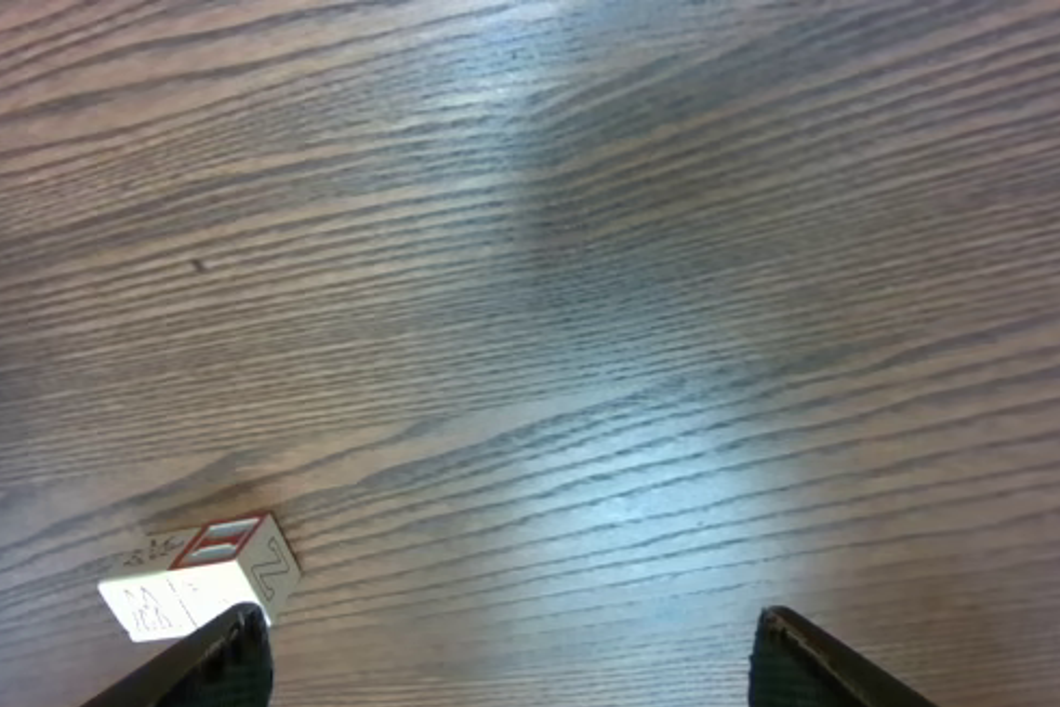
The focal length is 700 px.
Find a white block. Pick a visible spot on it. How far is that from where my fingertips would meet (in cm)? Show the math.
Where the fingertips would meet: pixel (505, 644), depth ~ 9.5 cm
White block: pixel (217, 565), depth ~ 24.1 cm
Forward = object depth - fingertip depth = 24.1 - 9.5 = 14.6 cm
Right of the fingertips ~ -10.0 cm
Down from the fingertips ~ 2.7 cm
Straight-line distance = sqrt(forward**2 + right**2 + down**2) = sqrt(14.6**2 + (-10.0)**2 + 2.7**2) = 17.9 cm
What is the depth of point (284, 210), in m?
0.213
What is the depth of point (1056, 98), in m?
0.172
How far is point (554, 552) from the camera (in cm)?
25.5
